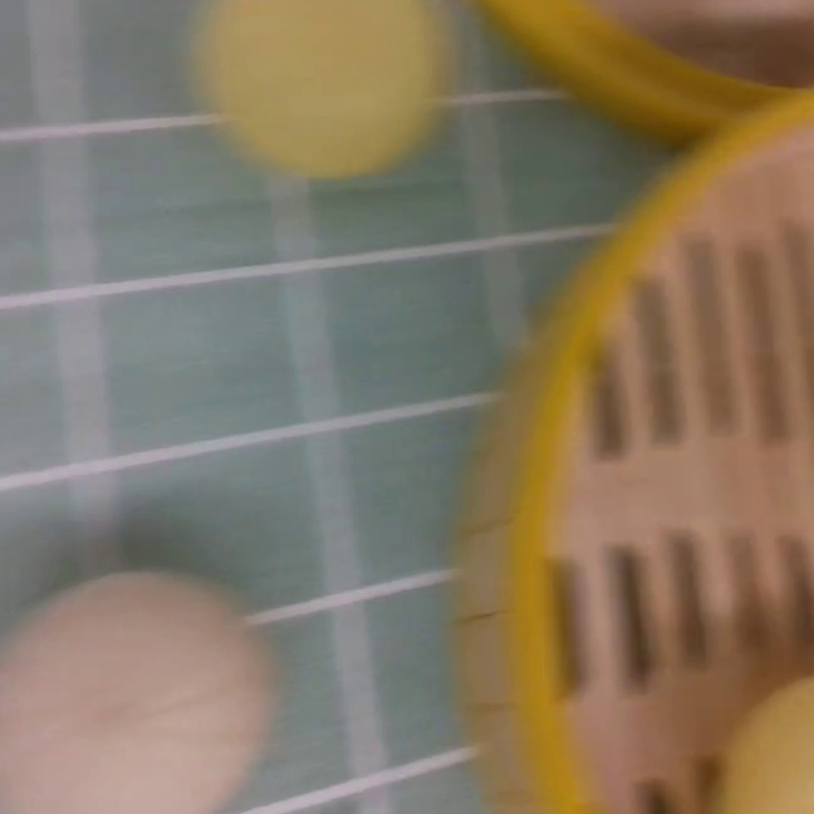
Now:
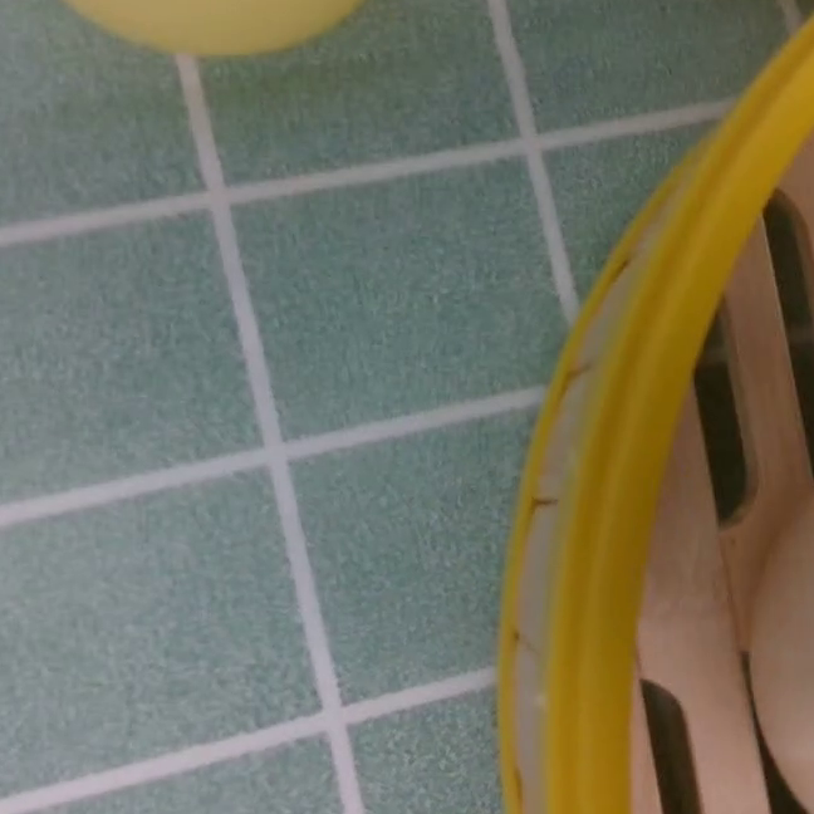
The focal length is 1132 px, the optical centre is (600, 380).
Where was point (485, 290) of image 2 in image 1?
[465, 333]
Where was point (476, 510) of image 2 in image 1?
[455, 470]
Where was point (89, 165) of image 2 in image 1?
[220, 240]
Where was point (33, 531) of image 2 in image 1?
[173, 466]
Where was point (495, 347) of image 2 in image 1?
[471, 368]
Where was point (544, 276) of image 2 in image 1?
[503, 326]
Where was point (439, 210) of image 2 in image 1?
[438, 281]
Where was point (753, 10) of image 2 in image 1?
[639, 171]
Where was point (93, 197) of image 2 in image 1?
[221, 261]
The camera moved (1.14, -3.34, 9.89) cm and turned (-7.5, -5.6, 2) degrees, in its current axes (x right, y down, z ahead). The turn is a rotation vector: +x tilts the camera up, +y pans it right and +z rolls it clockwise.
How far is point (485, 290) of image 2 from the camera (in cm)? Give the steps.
Match in image 1: (465, 333)
Lens distortion: small
Corrected for the turn = (465, 333) rotated by (7.5, 5.6, -2) degrees = (571, 187)
Shift in y = 187 - 290 = -103 px
Pixels from centre = 187 - 380 = -193 px
Depth = (focal length * move down - pixels from centre * move ahead) / shift = (1132 * (-3.34) - (-193) * 9.89) / (-103) = (-3780.88 - (-1908.77)) / (-103) = -1872.11 / (-103) = 18.2 cm
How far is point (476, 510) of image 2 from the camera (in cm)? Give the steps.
Match in image 1: (455, 470)
Lens distortion: small
Corrected for the turn = (455, 470) rotated by (7.5, 5.6, -2) degrees = (567, 324)
Shift in y = 324 - 510 = -186 px
Pixels from centre = 324 - 380 = -56 px
Depth = (focal length * move down - pixels from centre * move ahead) / shift = (1132 * (-3.34) - (-56) * 9.89) / (-186) = (-3780.88 - (-553.84)) / (-186) = -3227.04 / (-186) = 17.3 cm
